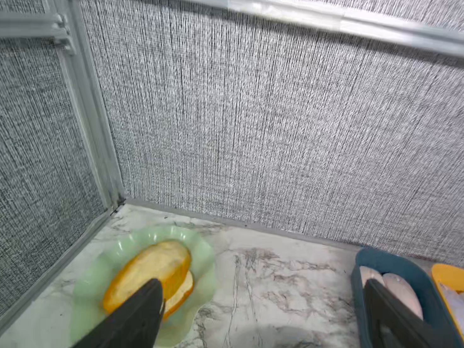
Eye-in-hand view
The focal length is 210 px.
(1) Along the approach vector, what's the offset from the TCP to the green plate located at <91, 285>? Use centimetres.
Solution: Approx. 17.4 centimetres.
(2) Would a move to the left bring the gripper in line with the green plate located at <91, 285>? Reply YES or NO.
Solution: YES
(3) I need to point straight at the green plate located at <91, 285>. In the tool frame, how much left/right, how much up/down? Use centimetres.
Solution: 28.3 centimetres left, then 23.9 centimetres down.
